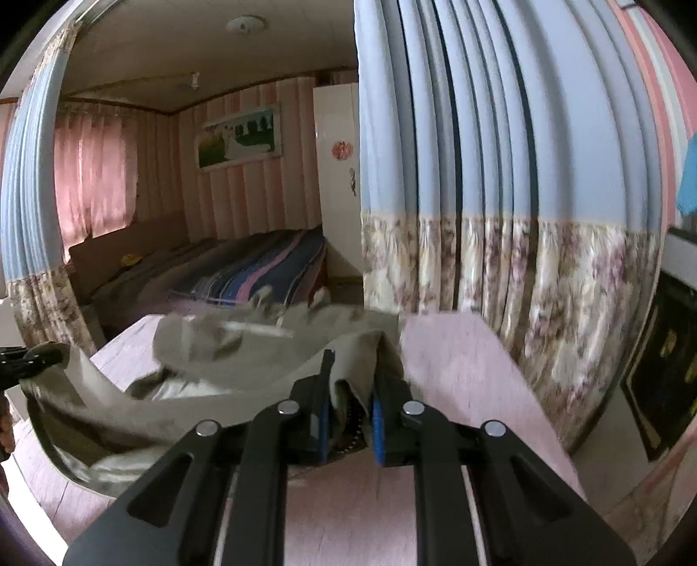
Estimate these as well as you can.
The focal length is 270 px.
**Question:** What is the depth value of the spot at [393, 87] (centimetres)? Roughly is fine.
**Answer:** 44 cm

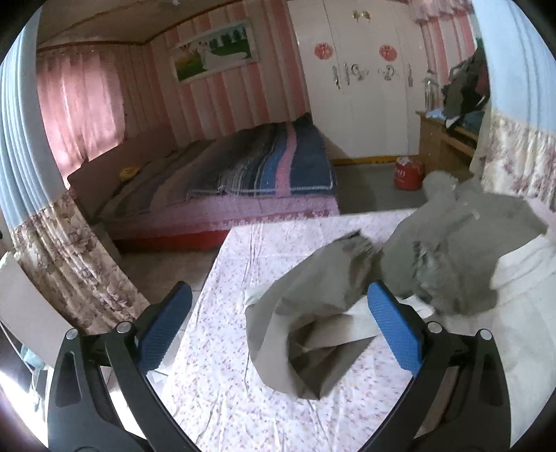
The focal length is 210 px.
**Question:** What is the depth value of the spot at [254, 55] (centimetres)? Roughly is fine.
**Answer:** 219 cm

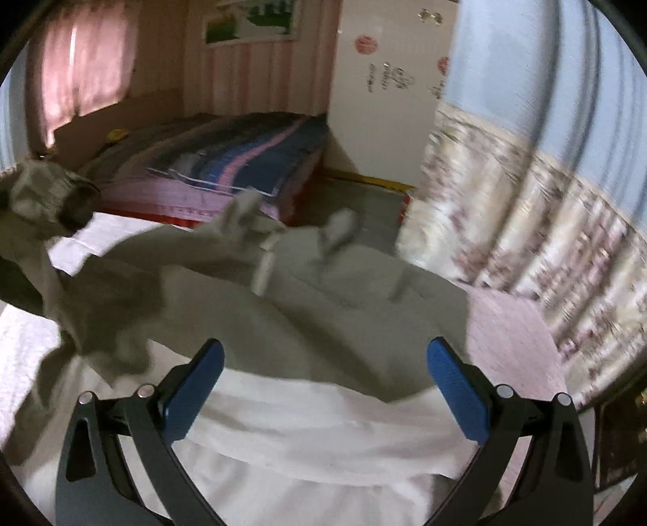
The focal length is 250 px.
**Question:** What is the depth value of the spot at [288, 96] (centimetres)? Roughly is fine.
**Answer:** 237 cm

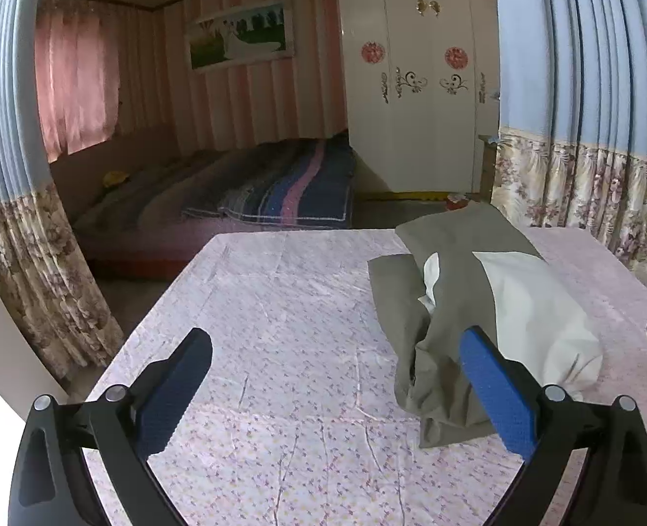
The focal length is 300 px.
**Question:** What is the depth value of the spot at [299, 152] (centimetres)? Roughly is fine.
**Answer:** 246 cm

